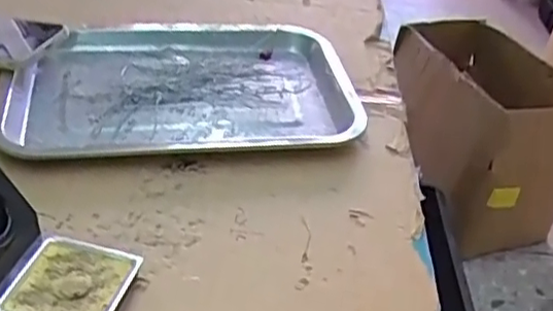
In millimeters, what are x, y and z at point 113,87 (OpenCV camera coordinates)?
(-147, -62, 607)

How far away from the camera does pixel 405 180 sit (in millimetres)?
549

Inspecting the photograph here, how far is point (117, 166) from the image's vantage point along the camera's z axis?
0.520 m

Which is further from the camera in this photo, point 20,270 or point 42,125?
point 42,125

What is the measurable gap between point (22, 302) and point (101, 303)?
46 millimetres

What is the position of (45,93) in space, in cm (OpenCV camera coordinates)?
(-20.6, -5.6, 60.1)

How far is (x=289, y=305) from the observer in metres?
0.440

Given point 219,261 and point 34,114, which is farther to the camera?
point 34,114

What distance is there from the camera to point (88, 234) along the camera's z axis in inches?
18.52

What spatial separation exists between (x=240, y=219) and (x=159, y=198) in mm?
65

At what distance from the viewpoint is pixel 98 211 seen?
1.604 feet

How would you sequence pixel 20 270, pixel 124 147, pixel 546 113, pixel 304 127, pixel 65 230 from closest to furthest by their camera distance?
pixel 20 270 → pixel 65 230 → pixel 124 147 → pixel 304 127 → pixel 546 113

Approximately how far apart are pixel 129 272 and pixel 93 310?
3.6cm

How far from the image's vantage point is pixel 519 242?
1703mm

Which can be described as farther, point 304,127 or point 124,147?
point 304,127

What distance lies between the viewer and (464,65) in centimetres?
159.8

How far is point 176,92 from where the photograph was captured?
2.012 ft

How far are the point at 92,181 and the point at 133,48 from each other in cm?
21.6

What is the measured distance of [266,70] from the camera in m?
0.661

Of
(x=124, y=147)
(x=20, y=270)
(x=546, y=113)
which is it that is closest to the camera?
(x=20, y=270)

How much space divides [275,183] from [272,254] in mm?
73

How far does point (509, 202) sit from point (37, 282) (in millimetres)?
1235

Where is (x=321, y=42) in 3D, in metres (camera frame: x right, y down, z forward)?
(0.047, -0.117, 0.694)
